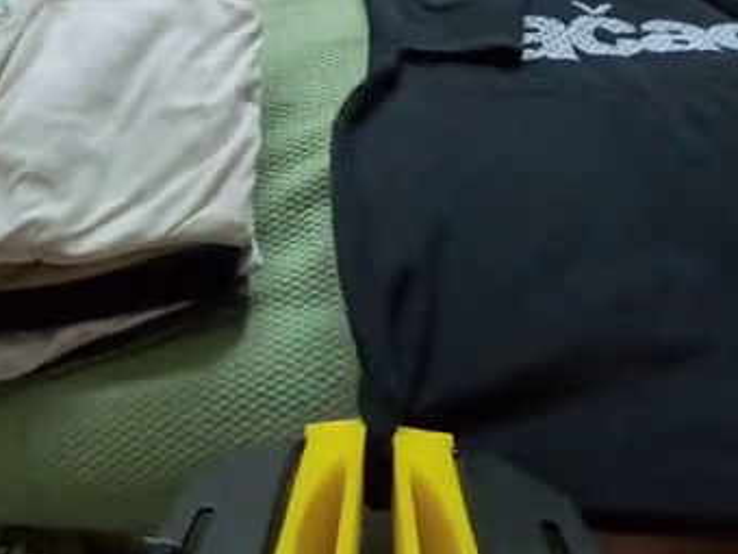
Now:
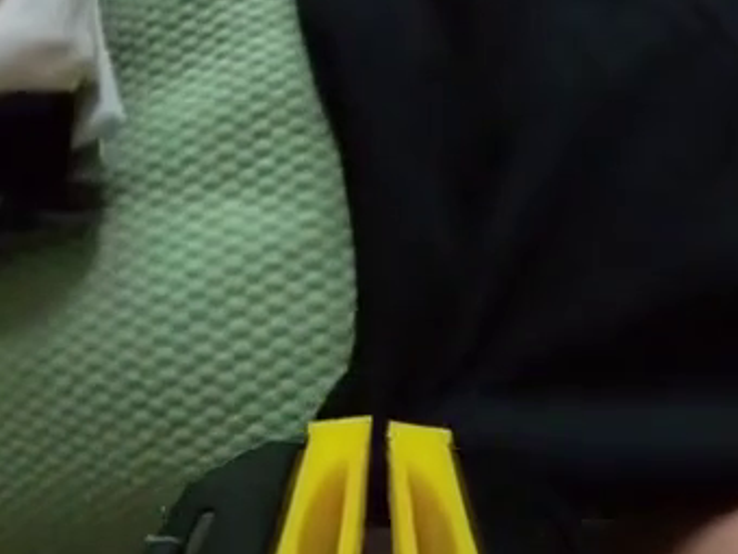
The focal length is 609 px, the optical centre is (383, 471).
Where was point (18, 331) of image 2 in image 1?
[196, 369]
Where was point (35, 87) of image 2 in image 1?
[225, 243]
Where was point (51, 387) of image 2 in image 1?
[213, 397]
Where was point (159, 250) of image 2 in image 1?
[277, 331]
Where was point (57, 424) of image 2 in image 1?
[214, 417]
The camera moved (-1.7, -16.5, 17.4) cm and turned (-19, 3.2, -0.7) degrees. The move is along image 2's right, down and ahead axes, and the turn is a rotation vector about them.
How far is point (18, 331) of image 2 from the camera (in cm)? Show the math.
In image 1: (196, 369)
Lens distortion: too large to triangulate
Depth by eye ≈ 22.0 cm
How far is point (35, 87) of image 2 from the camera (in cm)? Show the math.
In image 1: (225, 243)
Lens distortion: too large to triangulate
Depth by eye ≈ 16.0 cm
